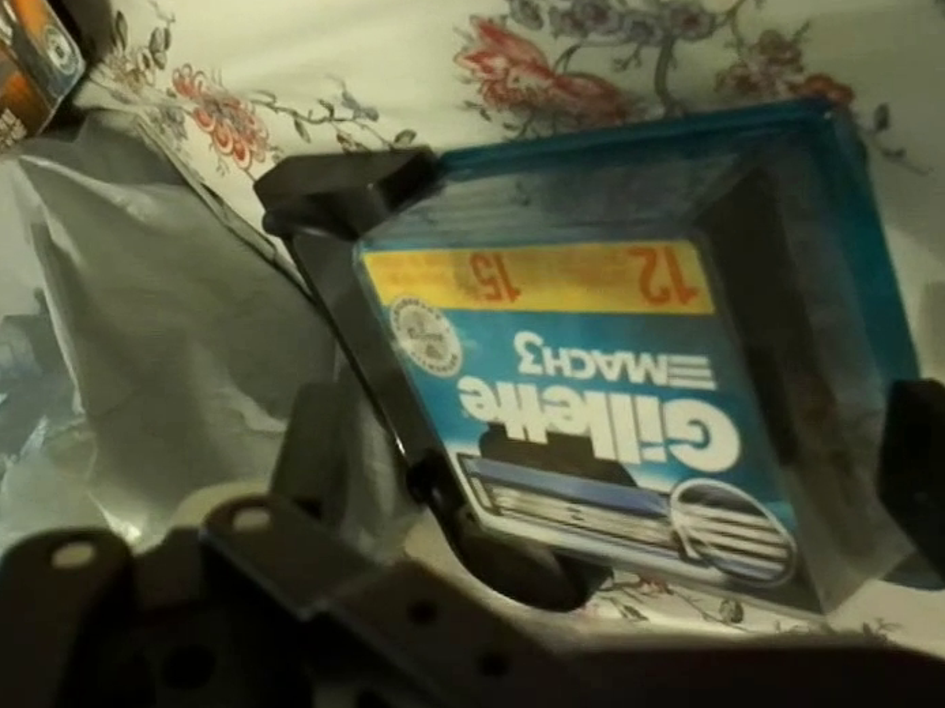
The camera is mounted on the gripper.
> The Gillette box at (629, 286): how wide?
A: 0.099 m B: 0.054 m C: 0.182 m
A
